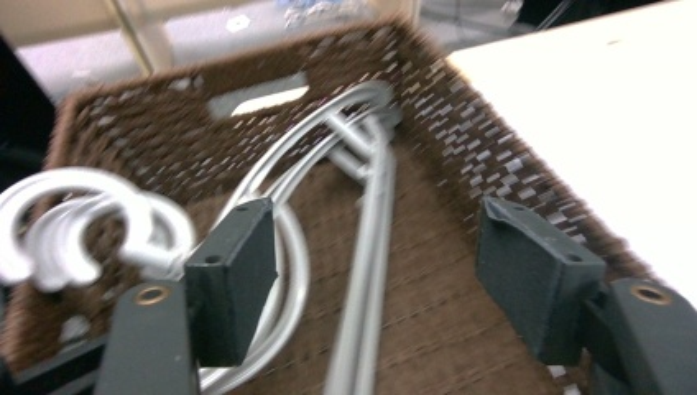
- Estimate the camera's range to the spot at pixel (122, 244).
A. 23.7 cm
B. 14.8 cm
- A.
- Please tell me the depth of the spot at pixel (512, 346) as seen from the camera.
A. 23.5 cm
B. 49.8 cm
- A.
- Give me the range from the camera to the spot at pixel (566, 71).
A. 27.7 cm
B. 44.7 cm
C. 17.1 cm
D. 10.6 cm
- B.
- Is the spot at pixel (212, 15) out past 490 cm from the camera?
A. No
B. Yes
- A.
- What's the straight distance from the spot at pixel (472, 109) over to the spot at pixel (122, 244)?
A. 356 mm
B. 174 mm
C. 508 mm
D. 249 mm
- D.
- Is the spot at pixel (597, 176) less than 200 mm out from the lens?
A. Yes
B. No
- B.
